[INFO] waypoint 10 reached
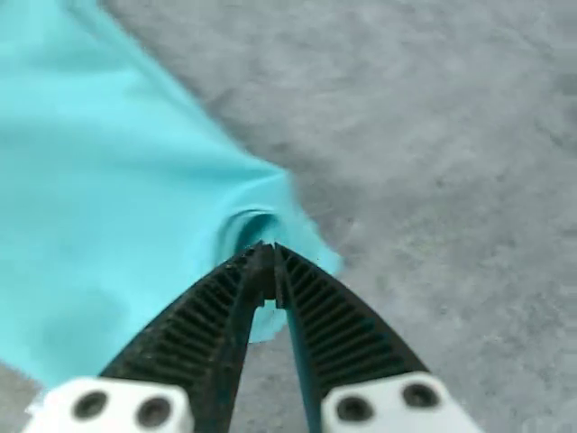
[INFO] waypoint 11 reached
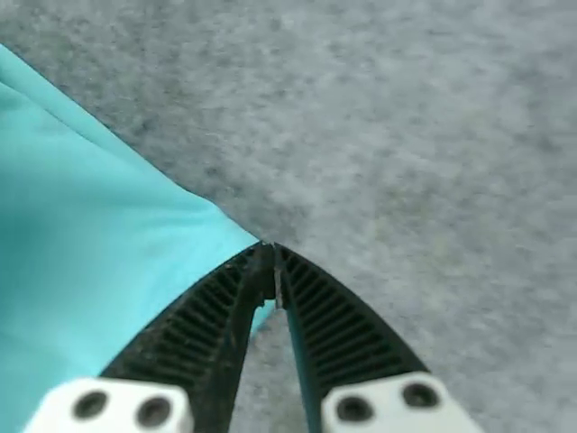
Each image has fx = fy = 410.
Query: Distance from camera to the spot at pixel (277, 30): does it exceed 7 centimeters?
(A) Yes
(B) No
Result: A
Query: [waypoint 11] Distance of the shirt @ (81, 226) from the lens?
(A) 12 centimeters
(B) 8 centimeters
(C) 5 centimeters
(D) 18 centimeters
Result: D
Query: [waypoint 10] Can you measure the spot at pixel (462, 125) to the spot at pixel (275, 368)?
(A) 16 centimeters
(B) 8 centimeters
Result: A
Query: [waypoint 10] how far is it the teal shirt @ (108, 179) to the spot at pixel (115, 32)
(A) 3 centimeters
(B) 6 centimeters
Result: B
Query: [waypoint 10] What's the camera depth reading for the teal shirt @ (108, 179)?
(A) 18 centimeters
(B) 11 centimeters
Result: A
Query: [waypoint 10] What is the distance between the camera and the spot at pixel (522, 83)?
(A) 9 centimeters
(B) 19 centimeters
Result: B
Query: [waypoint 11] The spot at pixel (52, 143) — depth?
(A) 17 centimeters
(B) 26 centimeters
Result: A
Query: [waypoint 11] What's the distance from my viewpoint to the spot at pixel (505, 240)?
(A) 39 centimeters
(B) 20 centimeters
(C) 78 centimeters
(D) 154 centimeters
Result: B
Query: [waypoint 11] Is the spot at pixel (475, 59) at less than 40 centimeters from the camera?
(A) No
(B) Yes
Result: B
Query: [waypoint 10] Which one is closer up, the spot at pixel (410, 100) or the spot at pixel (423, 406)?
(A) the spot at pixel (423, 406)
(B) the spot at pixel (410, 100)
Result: A
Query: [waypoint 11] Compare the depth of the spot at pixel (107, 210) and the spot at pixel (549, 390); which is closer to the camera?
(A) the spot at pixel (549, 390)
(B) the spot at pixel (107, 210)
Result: B
